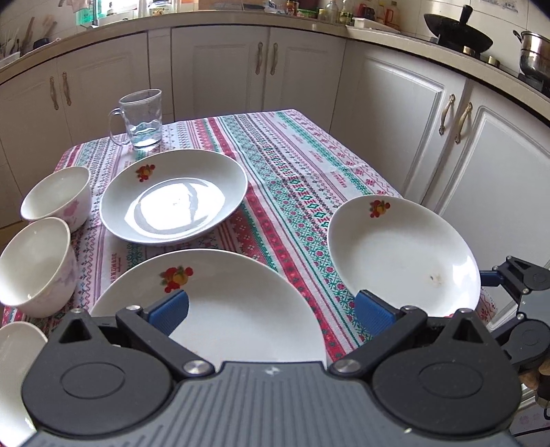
Prompt: From this vantage point, how far off is the counter at (395, 44), in inches? Answer in JSON.
Response: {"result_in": 25.0}

Prompt: I want to know how far the point at (342, 364) is from the camera. (in inches) Answer in JSON.
Response: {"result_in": 2.4}

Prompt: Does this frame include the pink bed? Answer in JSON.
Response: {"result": false}

